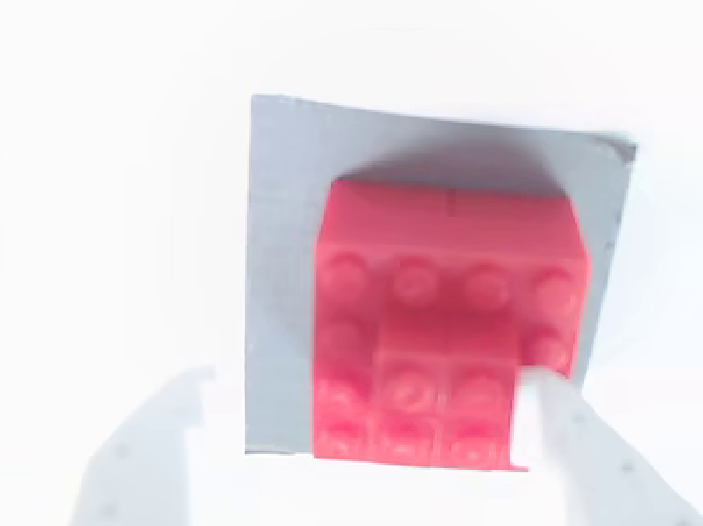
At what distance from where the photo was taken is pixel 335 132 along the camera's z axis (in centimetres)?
12.5

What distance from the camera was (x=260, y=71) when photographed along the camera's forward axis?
12.2 cm

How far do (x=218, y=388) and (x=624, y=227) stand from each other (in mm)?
65

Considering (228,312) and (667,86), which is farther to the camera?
(228,312)

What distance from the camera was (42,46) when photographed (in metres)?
0.12

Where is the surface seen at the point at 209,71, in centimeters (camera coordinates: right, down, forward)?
(-1.9, -2.5, 12.2)

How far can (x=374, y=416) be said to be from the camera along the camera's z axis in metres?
0.11

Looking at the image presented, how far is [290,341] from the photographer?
14.0cm

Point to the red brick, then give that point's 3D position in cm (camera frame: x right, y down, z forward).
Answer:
(447,325), at (1.1, 0.7, 11.0)

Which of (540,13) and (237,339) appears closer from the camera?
(540,13)

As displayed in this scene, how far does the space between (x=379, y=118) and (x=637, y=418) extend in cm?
6.1

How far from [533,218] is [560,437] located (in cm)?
3.2

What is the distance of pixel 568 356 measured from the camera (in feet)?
0.37

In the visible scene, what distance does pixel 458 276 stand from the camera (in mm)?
110

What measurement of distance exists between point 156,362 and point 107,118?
1.55 inches

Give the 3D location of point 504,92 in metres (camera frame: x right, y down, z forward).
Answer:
(0.019, -0.022, 0.120)

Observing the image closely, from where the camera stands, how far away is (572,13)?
0.11 m

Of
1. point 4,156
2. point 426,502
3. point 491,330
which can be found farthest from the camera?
point 426,502
